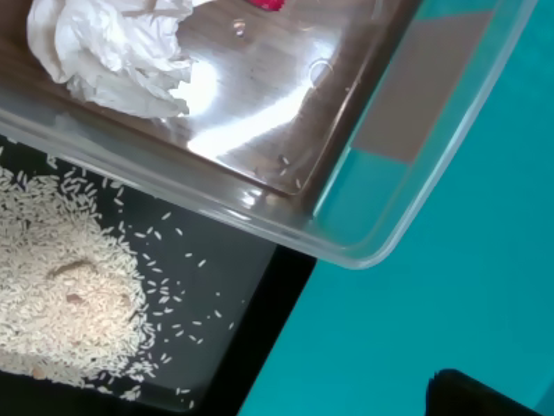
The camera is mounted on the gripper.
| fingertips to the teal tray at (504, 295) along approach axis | 23.0 centimeters |
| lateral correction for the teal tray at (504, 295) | right by 23.5 centimeters |
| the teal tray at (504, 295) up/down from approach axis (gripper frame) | down by 13.7 centimeters |
